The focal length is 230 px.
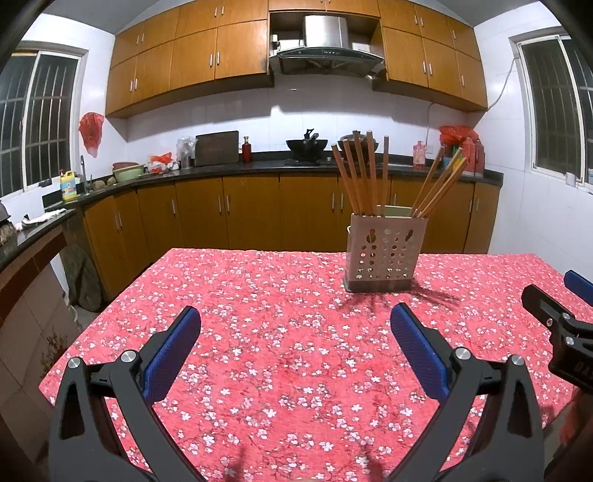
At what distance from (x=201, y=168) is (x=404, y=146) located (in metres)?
1.775

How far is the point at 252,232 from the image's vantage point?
1.558 meters

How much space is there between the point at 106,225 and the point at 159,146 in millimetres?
1096

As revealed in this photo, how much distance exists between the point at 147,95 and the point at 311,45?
1394 millimetres

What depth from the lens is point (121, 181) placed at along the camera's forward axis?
1583 mm

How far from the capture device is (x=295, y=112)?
174.7 cm

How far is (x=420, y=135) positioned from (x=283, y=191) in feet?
4.814

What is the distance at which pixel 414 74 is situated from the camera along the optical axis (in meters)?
1.266

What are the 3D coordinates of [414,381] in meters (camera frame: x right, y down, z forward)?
(0.140, 0.166, 0.207)

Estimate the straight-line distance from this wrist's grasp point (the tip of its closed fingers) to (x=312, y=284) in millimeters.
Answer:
291

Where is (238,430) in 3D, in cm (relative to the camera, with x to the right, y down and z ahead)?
(-5.6, 18.5, 16.2)

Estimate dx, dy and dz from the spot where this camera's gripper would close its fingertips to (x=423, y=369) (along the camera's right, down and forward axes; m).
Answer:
(0.050, 0.015, -0.062)

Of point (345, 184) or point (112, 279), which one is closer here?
point (345, 184)

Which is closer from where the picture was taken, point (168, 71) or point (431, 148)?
point (168, 71)

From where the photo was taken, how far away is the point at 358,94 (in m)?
1.667

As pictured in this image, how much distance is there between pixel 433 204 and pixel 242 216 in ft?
4.385

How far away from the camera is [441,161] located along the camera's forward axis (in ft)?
5.884

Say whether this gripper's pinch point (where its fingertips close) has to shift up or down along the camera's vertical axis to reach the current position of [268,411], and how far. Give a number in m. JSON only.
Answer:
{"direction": "down", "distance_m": 0.141}

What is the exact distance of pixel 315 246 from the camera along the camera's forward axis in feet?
5.240

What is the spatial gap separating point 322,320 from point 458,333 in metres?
0.219

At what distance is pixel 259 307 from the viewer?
0.354 meters

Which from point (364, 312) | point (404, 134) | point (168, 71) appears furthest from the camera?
point (404, 134)

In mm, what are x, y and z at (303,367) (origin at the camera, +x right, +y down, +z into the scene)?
(10, 151, 244)

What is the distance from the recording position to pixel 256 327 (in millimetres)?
309

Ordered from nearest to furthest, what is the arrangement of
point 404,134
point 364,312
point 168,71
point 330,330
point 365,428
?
1. point 365,428
2. point 330,330
3. point 364,312
4. point 168,71
5. point 404,134

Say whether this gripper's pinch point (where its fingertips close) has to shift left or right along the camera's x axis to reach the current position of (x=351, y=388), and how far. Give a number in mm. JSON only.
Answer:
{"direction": "right", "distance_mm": 62}

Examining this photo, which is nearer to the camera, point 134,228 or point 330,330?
point 330,330
